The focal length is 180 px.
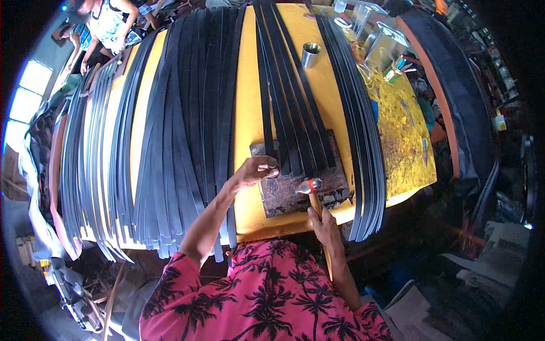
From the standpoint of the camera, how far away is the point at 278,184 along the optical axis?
0.552m

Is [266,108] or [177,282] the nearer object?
[177,282]

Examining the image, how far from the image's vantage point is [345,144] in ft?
1.917

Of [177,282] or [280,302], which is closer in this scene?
[177,282]

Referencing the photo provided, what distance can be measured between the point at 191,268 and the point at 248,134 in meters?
0.453

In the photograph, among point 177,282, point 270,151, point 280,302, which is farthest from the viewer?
point 270,151

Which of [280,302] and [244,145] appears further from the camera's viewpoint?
[244,145]

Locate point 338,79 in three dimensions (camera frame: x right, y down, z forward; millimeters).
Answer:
(288, -421, 602)

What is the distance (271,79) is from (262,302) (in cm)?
69.9

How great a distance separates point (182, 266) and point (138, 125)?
2.084 ft

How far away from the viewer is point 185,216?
0.530 metres

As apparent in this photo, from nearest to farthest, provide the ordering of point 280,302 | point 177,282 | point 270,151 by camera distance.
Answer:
point 177,282 → point 280,302 → point 270,151

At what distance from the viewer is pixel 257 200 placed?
0.568 metres

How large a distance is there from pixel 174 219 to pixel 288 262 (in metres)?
0.393

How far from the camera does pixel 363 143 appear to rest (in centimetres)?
57.6

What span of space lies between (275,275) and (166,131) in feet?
1.876

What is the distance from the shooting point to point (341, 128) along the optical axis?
578 millimetres

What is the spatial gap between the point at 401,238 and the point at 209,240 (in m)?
1.336

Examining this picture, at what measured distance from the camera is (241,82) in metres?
0.600

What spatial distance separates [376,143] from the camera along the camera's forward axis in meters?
0.569

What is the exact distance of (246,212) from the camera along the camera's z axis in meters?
0.568

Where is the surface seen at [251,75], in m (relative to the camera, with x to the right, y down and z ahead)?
(-0.074, -0.418, 0.602)

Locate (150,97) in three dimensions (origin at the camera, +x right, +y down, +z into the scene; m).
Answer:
(-0.517, -0.361, 0.567)
